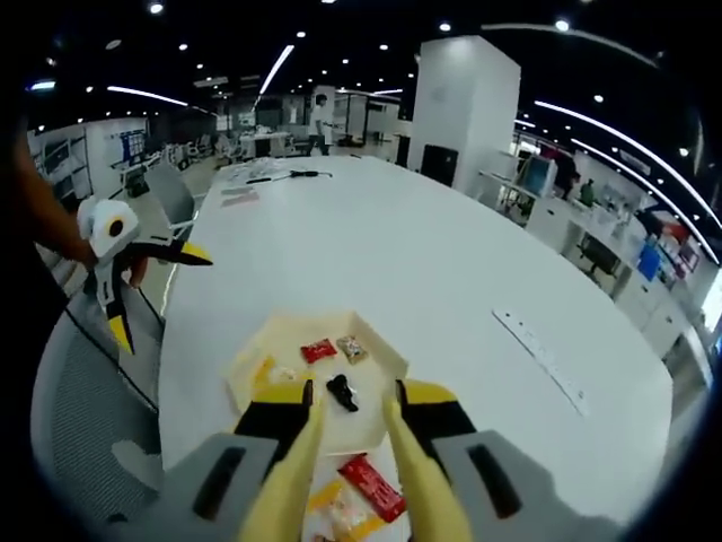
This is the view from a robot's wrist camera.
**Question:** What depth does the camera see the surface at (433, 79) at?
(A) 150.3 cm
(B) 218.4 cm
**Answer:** B

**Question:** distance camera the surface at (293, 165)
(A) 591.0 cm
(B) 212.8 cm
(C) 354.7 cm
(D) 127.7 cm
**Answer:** D

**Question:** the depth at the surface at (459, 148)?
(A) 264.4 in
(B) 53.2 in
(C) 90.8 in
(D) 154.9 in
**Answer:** C

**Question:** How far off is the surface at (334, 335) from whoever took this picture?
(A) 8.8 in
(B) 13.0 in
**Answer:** B

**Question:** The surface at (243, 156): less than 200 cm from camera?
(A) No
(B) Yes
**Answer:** A

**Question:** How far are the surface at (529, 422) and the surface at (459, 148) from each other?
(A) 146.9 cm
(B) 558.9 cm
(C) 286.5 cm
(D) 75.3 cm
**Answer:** C

